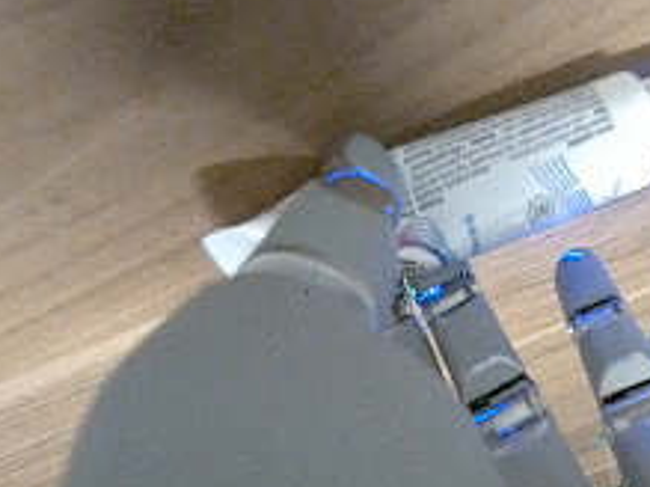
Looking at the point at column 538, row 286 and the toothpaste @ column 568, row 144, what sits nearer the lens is the toothpaste @ column 568, row 144.
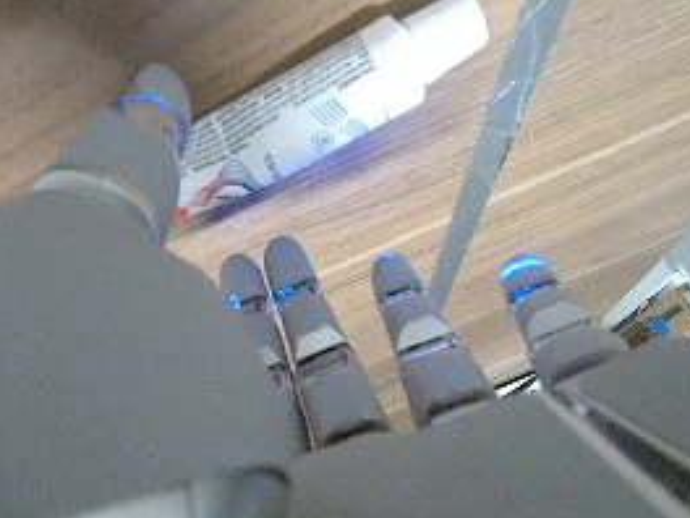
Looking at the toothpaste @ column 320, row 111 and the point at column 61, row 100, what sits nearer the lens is the point at column 61, row 100.
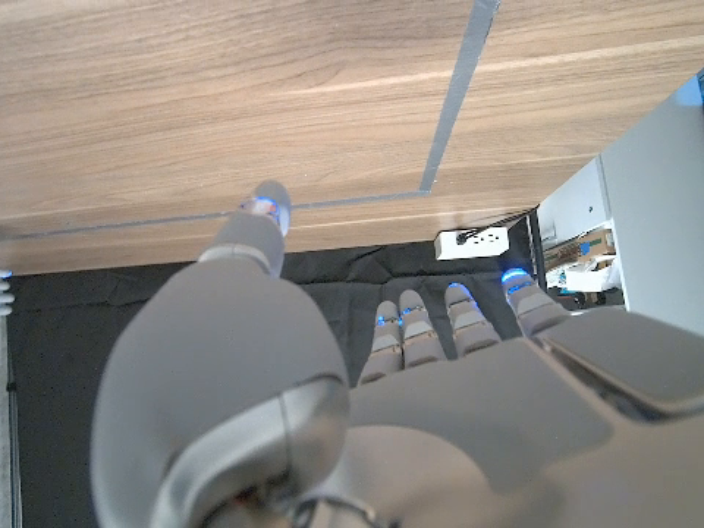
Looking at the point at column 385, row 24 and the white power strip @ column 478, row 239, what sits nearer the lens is the point at column 385, row 24.
